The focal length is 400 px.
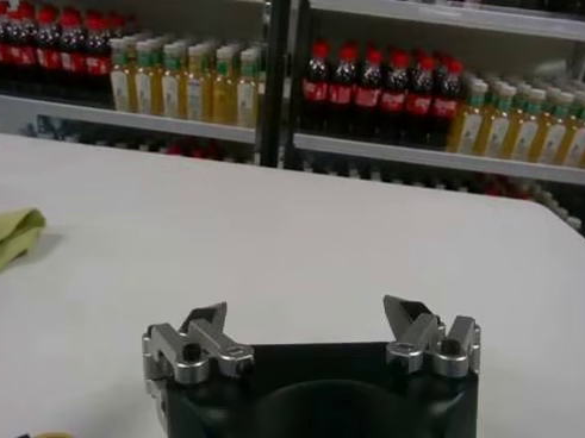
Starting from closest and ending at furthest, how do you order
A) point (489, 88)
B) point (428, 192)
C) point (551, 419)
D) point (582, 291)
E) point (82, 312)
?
1. point (551, 419)
2. point (82, 312)
3. point (582, 291)
4. point (428, 192)
5. point (489, 88)

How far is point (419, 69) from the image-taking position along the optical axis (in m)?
1.040

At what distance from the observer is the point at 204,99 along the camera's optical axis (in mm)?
1119

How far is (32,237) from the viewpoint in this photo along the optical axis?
395mm

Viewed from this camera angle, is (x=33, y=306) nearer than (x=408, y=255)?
Yes

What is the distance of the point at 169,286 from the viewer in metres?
0.357

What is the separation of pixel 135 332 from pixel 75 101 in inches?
42.44

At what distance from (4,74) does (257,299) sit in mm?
1230

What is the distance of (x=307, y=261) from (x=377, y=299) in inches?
3.34

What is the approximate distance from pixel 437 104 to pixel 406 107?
0.081 m

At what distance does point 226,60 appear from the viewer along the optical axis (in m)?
1.081

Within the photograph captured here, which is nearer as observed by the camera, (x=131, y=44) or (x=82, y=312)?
(x=82, y=312)

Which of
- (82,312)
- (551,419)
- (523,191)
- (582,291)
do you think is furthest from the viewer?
(523,191)

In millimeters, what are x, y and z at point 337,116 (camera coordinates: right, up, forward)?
(127, 288, 1108)

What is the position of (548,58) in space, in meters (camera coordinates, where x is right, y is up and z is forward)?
(0.830, 0.518, 1.261)

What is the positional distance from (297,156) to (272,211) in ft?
2.683

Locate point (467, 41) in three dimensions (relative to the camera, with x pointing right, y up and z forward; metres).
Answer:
(0.559, 0.567, 1.249)

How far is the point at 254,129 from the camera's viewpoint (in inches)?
44.26

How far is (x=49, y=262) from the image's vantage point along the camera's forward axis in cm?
37.0

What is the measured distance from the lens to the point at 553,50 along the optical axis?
49.18 inches

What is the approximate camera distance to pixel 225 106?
1.128 metres

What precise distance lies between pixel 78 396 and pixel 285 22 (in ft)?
2.928

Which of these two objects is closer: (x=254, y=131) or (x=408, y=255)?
(x=408, y=255)
